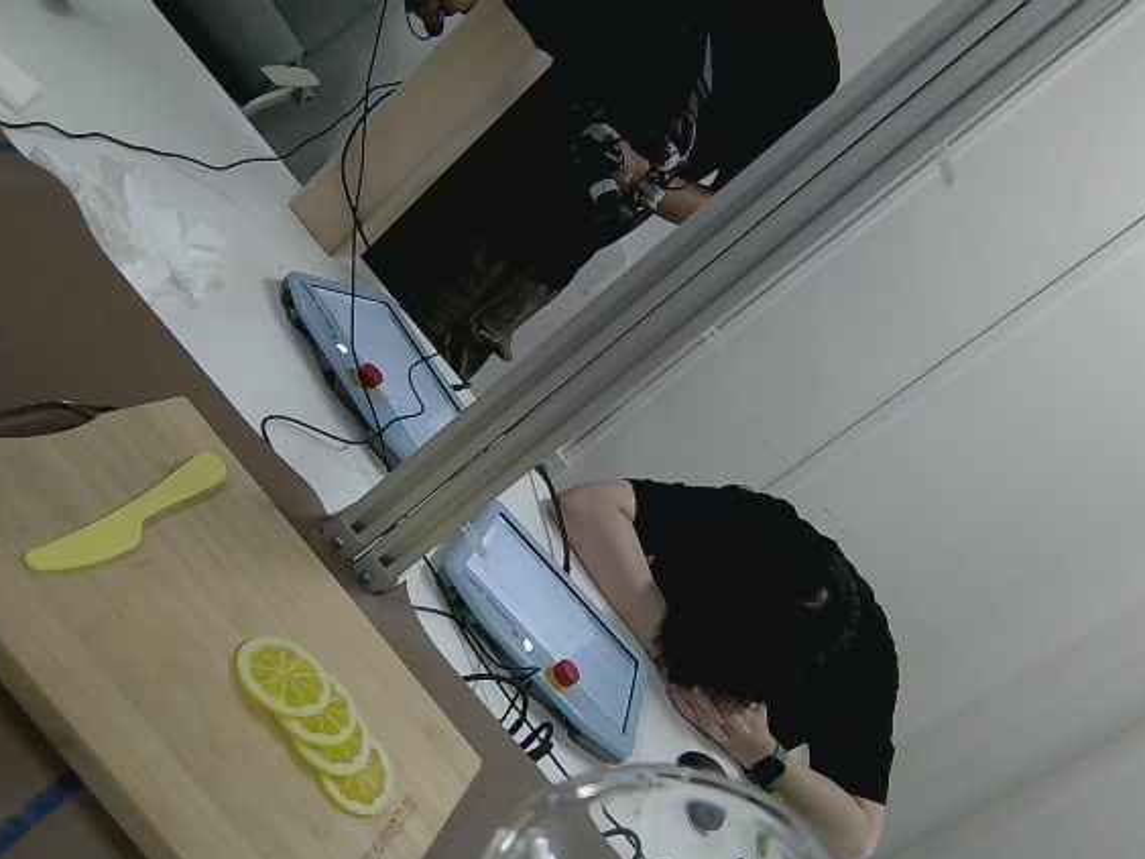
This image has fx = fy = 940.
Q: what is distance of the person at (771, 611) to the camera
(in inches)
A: roughly 50.1in
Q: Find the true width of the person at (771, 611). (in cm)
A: roughly 31.7cm
